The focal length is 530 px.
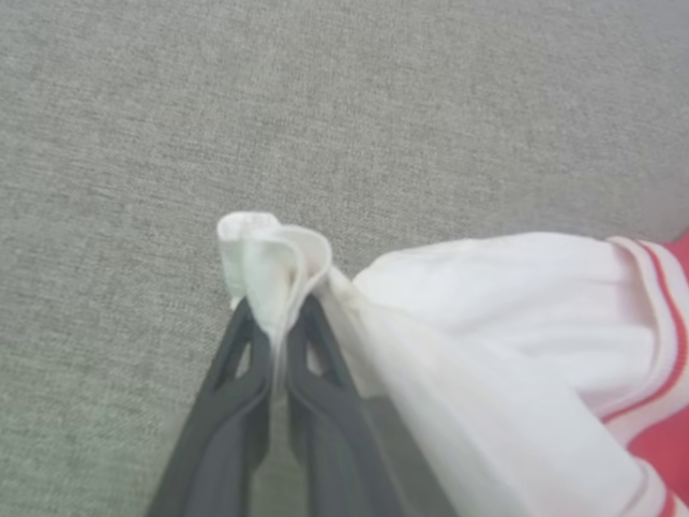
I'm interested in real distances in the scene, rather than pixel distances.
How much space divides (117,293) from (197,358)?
27 mm

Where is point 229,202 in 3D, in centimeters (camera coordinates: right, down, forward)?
(-3.4, -1.6, 14.9)

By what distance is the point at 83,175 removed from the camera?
0.14m

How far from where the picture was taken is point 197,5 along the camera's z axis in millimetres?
193

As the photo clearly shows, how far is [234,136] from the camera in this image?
162 millimetres

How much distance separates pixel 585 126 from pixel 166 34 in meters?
0.16

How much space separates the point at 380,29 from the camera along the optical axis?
21.2 cm

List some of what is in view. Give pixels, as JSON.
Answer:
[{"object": "white sleeve", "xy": [268, 261]}]

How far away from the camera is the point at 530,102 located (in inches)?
8.17

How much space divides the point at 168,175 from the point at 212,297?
0.04 m

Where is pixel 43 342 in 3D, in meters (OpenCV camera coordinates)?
(-0.072, 0.020, 0.118)

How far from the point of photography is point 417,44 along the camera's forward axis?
21.2 centimetres

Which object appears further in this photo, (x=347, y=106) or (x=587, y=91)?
(x=587, y=91)

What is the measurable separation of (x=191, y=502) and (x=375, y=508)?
0.072 feet

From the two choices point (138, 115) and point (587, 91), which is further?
point (587, 91)

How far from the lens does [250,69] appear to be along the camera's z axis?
18.1 centimetres

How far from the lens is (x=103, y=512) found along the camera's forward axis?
10.7cm

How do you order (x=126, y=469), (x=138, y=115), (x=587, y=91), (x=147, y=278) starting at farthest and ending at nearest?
(x=587, y=91) > (x=138, y=115) > (x=147, y=278) > (x=126, y=469)
